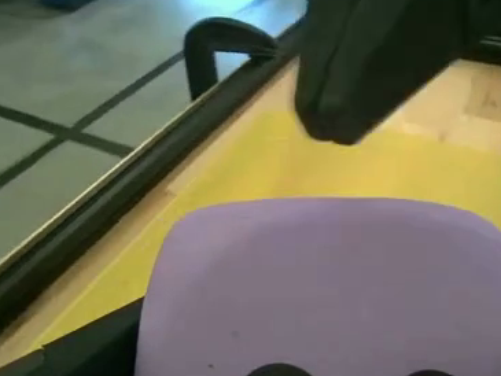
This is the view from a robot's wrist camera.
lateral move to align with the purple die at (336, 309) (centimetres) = 0.3 left
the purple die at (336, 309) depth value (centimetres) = 7.8
